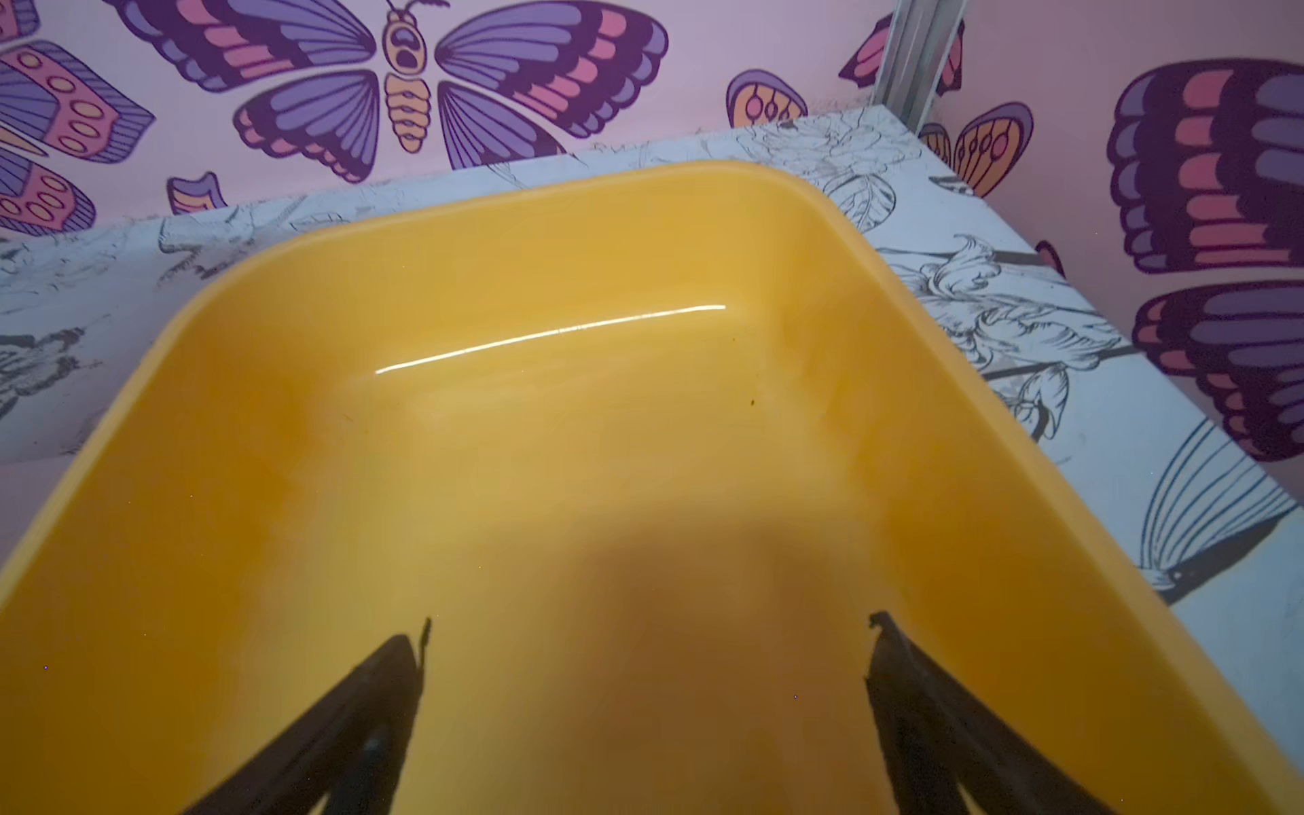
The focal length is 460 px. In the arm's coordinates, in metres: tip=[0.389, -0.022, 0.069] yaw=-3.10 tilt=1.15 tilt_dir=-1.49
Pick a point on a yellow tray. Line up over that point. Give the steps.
Yellow tray: at (604, 422)
Where the gripper would land: (658, 707)
Offset right in the picture ≈ -0.022 m
Offset up in the picture ≈ 0.102 m
Picture right, in the arm's axes = (cos(yaw), sin(yaw)) = (cos(-3.10), sin(-3.10)) = (-0.999, -0.042)
Picture up, in the arm's axes = (-sin(yaw), cos(yaw)) = (0.042, -0.999)
Move = offset right * picture right + offset up * picture up = -0.022 * (-0.999, -0.042) + 0.102 * (0.042, -0.999) = (0.026, -0.101) m
New position = tip + move = (0.389, -0.022) + (0.026, -0.101) = (0.415, -0.123) m
Distance to move = sqrt(0.026^2 + (-0.101)^2) = 0.104 m
Lined up to begin with (within 0.02 m)? 0.104 >= 0.02, so no
